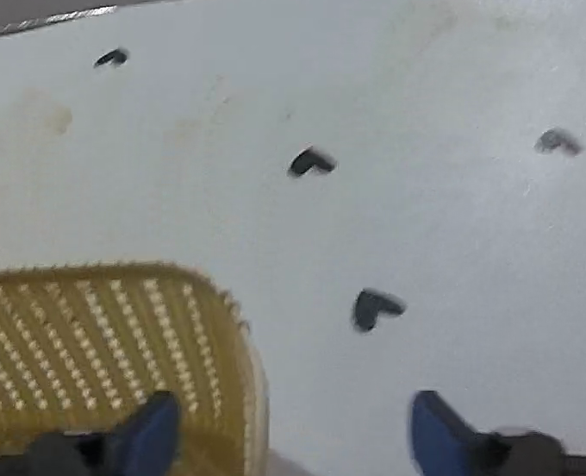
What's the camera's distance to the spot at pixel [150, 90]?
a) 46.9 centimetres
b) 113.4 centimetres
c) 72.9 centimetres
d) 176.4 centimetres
a
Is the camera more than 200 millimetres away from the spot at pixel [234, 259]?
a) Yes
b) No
a
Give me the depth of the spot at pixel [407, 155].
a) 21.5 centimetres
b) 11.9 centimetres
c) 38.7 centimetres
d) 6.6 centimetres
c
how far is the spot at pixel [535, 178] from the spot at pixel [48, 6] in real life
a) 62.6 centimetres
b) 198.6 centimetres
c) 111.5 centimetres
c
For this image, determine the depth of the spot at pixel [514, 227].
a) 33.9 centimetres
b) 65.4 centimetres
a
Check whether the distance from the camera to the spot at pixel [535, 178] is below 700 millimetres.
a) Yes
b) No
a
